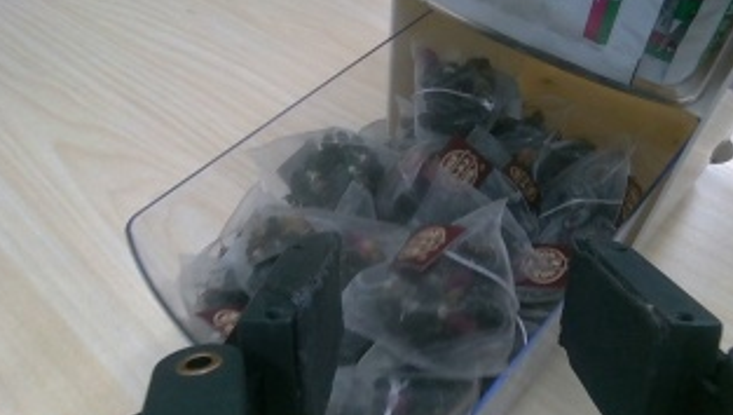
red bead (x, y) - not found
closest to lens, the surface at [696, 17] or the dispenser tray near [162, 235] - the surface at [696, 17]
